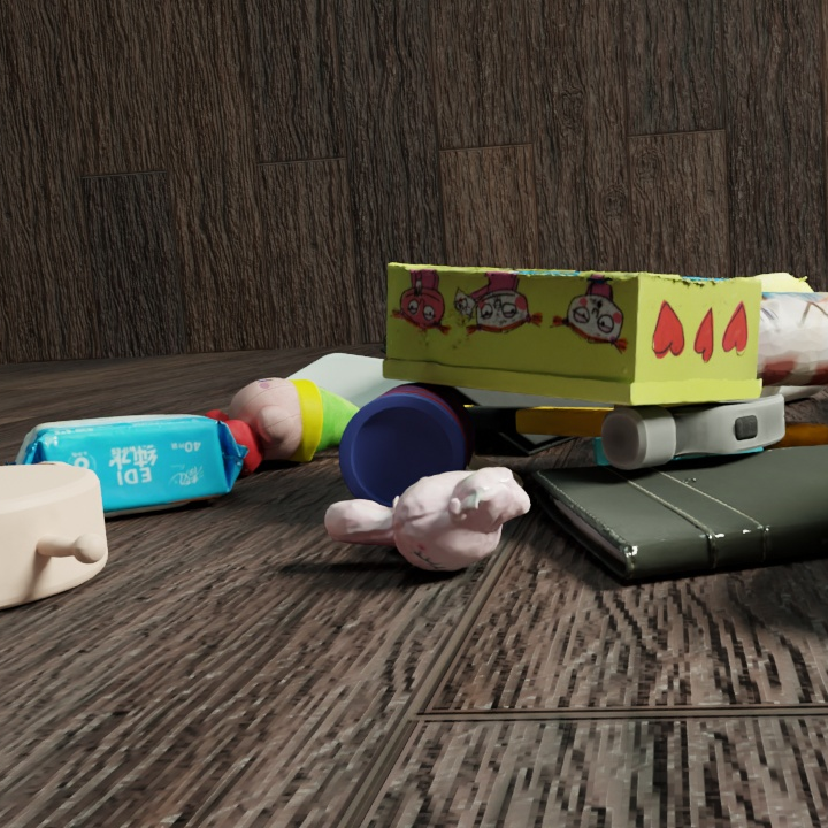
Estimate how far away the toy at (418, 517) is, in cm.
51.3
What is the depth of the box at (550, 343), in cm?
64.6
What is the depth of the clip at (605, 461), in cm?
78.5
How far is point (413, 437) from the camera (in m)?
0.621
